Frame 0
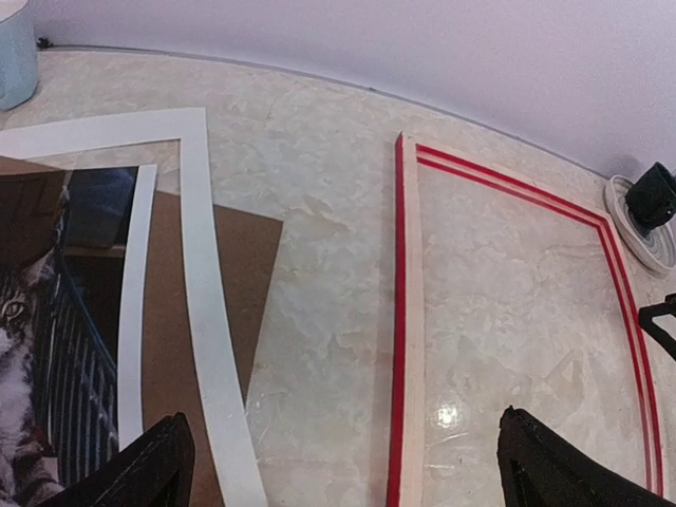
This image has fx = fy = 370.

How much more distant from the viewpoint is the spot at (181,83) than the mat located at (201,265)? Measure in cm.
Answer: 9.9cm.
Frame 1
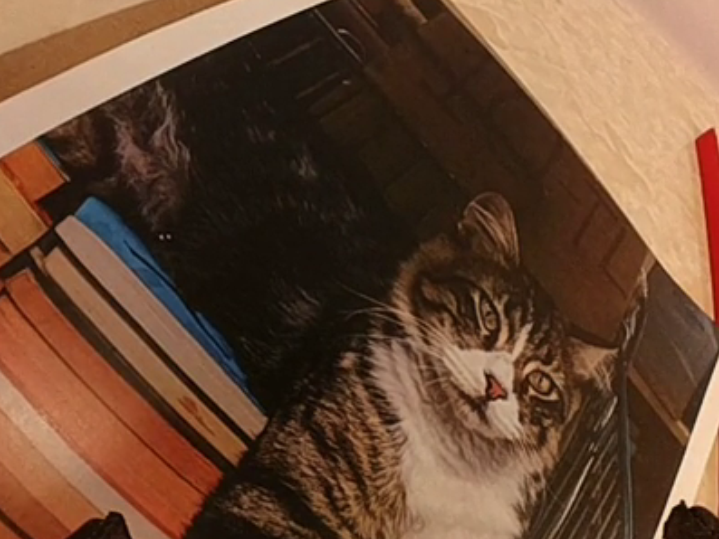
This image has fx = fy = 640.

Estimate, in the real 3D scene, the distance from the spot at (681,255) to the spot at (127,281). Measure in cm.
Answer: 31.3cm.
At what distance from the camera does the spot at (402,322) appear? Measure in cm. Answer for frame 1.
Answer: 21.8cm.
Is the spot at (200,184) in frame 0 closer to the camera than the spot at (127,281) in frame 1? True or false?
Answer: False.
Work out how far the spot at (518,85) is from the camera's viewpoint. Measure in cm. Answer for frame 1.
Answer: 31.5cm.
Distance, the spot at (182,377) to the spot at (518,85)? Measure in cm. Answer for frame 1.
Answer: 23.1cm.
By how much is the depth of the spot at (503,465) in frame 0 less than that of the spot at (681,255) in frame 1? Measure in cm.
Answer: 26.3cm.
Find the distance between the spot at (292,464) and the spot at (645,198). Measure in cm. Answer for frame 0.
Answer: 62.0cm.
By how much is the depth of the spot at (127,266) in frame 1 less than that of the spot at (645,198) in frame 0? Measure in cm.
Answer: 27.8cm.
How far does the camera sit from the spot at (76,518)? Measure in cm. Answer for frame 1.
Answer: 14.1cm.
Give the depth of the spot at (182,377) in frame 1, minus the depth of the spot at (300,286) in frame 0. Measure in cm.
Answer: -9.9cm.
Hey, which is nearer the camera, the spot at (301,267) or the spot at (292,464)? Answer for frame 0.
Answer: The spot at (292,464).
